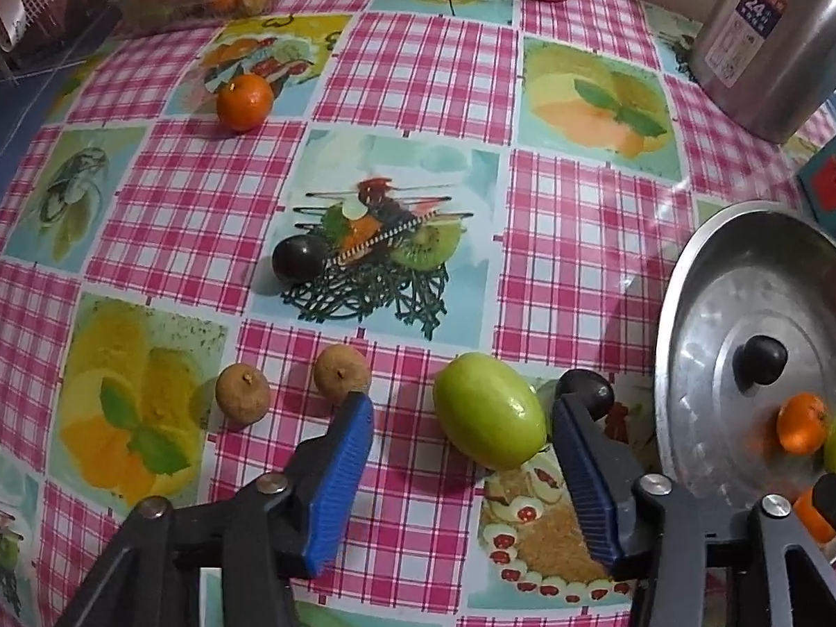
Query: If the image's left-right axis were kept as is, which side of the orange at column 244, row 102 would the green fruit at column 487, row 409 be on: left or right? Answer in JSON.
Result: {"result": "right"}
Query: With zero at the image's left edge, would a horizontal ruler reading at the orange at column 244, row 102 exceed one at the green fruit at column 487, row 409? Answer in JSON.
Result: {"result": "no"}
